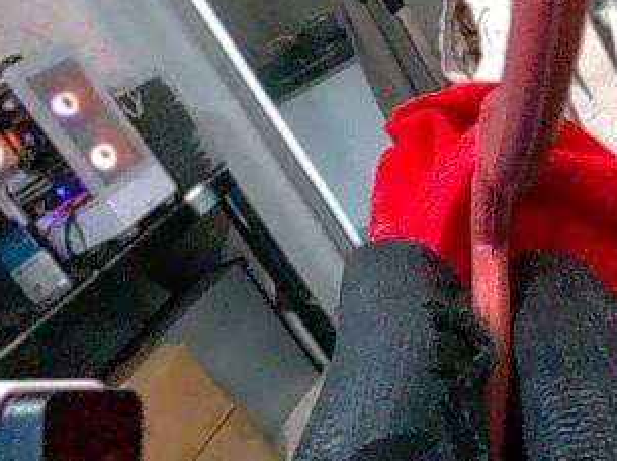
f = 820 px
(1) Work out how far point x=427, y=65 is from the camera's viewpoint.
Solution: 96.3 cm
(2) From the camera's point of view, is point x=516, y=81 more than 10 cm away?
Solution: no
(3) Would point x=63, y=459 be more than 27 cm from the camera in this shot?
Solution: no
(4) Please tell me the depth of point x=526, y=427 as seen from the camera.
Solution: 6.7 cm
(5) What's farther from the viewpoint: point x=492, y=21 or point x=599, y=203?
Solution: point x=492, y=21
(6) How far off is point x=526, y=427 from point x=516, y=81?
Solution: 2.9 cm
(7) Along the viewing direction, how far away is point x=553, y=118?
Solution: 7.0 cm
